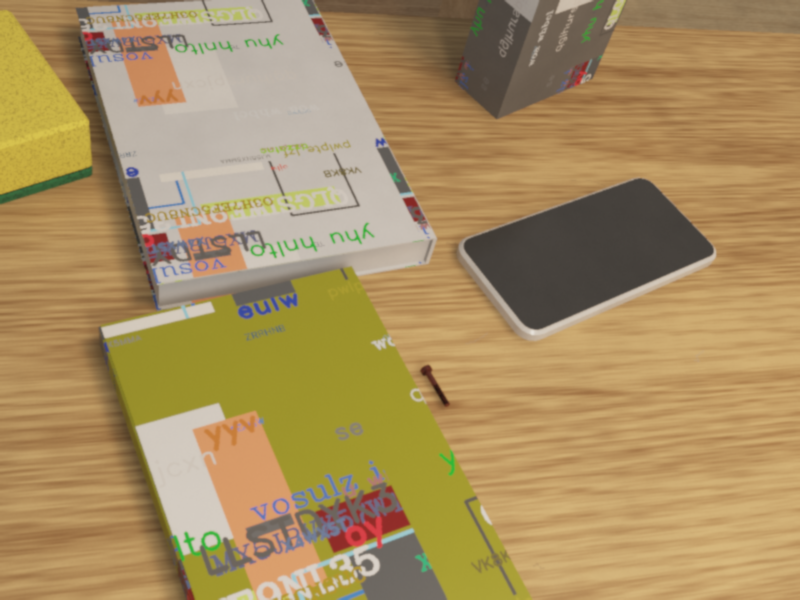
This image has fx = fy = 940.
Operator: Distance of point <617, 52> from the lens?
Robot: about 65.6 centimeters
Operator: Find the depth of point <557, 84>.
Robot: about 60.1 centimeters
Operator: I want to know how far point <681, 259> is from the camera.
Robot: about 52.5 centimeters
